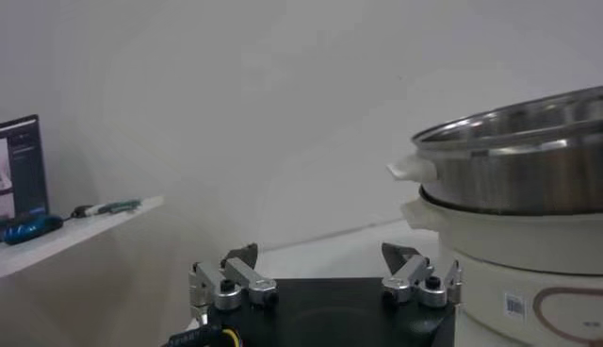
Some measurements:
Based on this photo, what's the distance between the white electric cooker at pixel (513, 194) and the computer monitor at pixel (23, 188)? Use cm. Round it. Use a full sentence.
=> Taking depth into account, the white electric cooker at pixel (513, 194) and the computer monitor at pixel (23, 188) are 94 cm apart.
